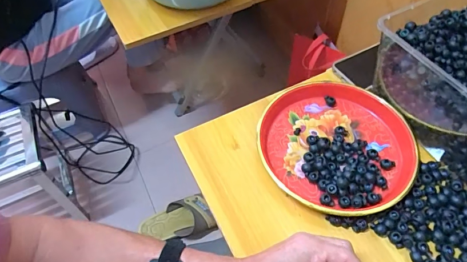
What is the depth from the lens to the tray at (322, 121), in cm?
49.5
